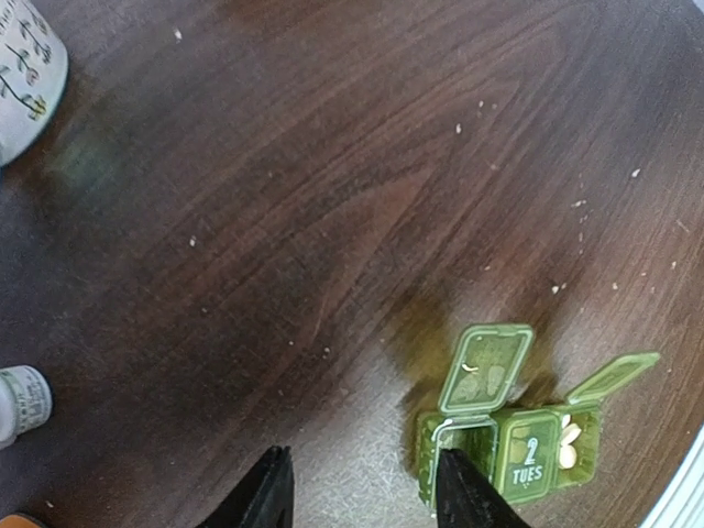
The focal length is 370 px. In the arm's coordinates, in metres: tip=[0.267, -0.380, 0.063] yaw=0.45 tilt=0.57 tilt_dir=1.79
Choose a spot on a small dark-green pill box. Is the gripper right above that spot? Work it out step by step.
Small dark-green pill box: at (517, 440)
Where the gripper would land: (347, 420)
Offset right in the picture ≈ 0.066 m
Offset up in the picture ≈ -0.008 m
Picture right, in the arm's axes = (cos(yaw), sin(yaw)) = (cos(0.45), sin(0.45)) = (0.900, 0.435)
Picture up, in the arm's axes = (-sin(yaw), cos(yaw)) = (-0.435, 0.900)
Move = offset right * picture right + offset up * picture up = 0.066 * (0.900, 0.435) + (-0.008) * (-0.435, 0.900) = (0.063, 0.022) m
Target = tip + move = (0.267, -0.380) + (0.063, 0.022) = (0.330, -0.358) m
Distance to move = sqrt(0.063^2 + 0.022^2) = 0.067 m
Lined up (within 0.02 m)? 0.067 >= 0.02, so no
